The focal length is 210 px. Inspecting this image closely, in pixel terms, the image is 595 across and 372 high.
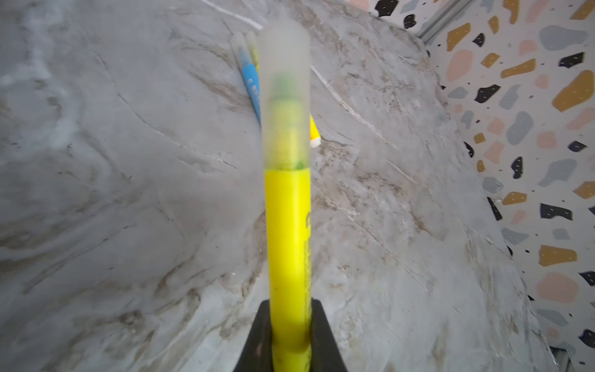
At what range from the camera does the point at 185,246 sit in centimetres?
15.5

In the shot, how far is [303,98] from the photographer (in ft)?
0.206

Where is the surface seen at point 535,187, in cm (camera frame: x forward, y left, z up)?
(43.4, -50.1, 1.7)

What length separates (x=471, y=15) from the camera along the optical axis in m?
0.478

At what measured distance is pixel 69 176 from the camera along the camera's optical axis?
0.442ft

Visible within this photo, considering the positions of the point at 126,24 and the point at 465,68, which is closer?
the point at 126,24

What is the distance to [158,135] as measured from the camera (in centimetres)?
16.7

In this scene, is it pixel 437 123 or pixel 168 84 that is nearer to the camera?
pixel 168 84

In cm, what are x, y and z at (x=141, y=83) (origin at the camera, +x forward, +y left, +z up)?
(17.1, 12.5, 8.6)

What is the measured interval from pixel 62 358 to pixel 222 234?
10.3cm

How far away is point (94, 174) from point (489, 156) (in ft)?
2.251

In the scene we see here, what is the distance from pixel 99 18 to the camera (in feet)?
0.557

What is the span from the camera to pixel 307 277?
68 millimetres

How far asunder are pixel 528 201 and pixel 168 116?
66.7 cm

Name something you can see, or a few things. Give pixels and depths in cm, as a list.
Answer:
- frosted cap (285,96): 6.0 cm
- yellow marker pen (287,232): 6.3 cm

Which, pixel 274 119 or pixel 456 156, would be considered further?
pixel 456 156

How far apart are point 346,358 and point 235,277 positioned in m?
0.126

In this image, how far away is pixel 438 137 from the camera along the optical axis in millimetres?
407
